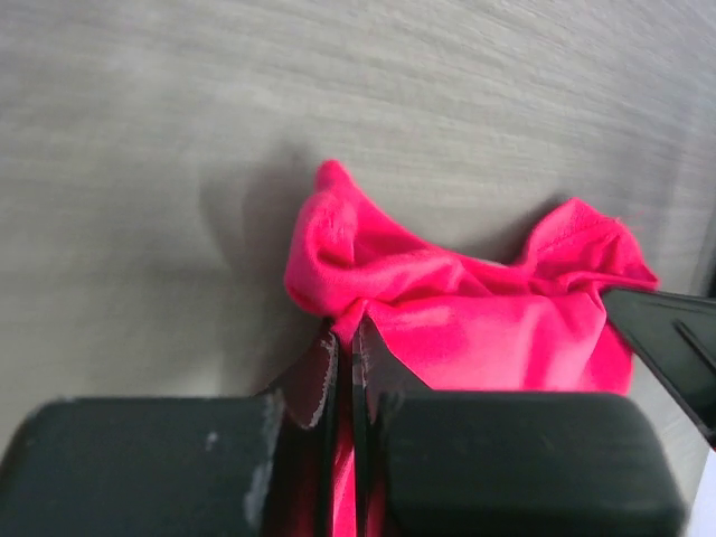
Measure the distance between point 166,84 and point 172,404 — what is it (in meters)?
0.11

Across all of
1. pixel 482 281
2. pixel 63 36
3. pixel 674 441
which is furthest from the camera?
pixel 674 441

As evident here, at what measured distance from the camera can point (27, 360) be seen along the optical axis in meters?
0.11

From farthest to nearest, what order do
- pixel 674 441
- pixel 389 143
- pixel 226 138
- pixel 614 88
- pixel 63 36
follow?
pixel 674 441
pixel 614 88
pixel 389 143
pixel 226 138
pixel 63 36

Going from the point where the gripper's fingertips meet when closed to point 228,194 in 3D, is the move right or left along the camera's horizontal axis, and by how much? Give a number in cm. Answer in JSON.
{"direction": "left", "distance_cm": 3.6}

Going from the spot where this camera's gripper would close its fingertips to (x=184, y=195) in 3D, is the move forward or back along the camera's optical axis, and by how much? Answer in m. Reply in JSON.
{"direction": "back", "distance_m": 0.024}

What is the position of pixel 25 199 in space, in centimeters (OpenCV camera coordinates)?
(-8.1, -1.7, 10.5)

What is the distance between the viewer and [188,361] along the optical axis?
0.450 feet

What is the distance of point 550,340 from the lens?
190 mm

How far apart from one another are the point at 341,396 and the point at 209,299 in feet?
0.24

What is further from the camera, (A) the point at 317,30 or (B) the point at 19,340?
(A) the point at 317,30

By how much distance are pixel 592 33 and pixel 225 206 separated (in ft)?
0.68

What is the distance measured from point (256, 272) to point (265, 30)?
0.241ft

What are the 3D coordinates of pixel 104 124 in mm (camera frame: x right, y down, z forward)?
(-65, -37, 111)

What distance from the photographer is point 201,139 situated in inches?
4.93

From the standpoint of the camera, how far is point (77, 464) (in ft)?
0.10

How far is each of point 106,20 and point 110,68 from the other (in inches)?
0.43

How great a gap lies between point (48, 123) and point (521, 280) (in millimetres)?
183

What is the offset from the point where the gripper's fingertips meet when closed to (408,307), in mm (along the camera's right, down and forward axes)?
(21, -5, 8)

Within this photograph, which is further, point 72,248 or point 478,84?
point 478,84

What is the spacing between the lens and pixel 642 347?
0.21 metres

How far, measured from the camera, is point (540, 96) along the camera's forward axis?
0.683 ft

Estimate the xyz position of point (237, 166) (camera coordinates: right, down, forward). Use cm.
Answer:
(-3.7, -3.2, 13.3)

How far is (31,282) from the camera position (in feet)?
0.36

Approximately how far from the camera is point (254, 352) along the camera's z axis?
150 millimetres

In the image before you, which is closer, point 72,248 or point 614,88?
point 72,248

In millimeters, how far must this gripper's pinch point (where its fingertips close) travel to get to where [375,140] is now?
67
